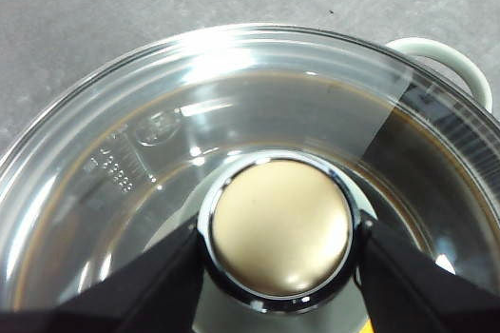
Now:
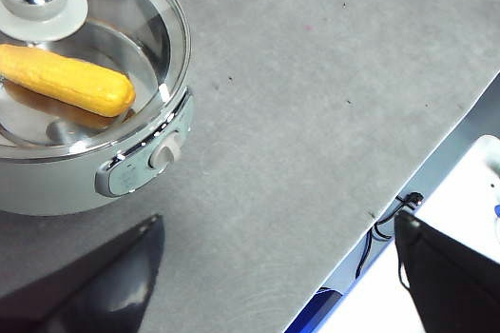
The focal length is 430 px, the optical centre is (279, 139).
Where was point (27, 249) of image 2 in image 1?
out of view
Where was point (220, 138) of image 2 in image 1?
out of view
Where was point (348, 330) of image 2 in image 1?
out of view
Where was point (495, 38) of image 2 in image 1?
out of view
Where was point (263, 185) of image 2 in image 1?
out of view
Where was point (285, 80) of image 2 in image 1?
out of view
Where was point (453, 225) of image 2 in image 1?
out of view
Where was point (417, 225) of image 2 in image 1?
on the gripper
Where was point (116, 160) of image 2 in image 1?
out of view
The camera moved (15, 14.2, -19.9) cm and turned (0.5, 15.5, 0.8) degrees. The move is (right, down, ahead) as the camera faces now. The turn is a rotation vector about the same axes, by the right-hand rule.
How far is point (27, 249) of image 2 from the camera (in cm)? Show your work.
In image 1: out of view, so can't triangulate
Estimated depth ~ 40.5 cm
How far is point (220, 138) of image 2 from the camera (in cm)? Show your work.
In image 1: out of view, so can't triangulate
Estimated depth ~ 51.5 cm
